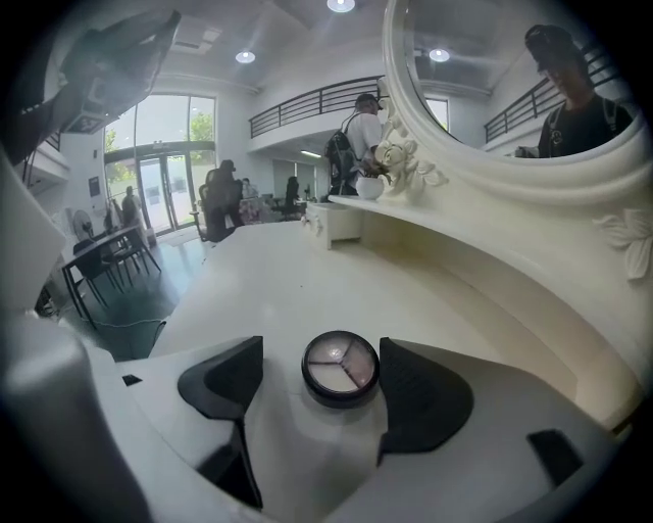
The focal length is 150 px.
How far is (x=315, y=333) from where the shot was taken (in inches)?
5.23

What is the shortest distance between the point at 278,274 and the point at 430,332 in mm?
211

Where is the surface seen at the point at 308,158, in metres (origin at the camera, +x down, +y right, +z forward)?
(-3.543, -0.620, 4.782)

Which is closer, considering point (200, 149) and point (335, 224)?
point (335, 224)

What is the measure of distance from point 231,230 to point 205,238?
1.090ft

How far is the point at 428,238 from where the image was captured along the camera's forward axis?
0.265 meters

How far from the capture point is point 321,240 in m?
0.332

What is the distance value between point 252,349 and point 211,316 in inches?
4.22

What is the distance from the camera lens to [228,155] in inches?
158.41

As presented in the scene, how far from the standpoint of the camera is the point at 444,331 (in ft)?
0.406

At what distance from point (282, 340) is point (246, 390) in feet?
0.203

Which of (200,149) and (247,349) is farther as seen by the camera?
(200,149)

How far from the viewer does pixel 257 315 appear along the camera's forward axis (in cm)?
15.0

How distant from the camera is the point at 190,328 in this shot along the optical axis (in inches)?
4.72

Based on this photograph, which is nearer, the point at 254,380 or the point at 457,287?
the point at 254,380

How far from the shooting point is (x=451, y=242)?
215 millimetres

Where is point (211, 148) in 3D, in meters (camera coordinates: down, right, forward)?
(-3.654, -3.781, 3.644)
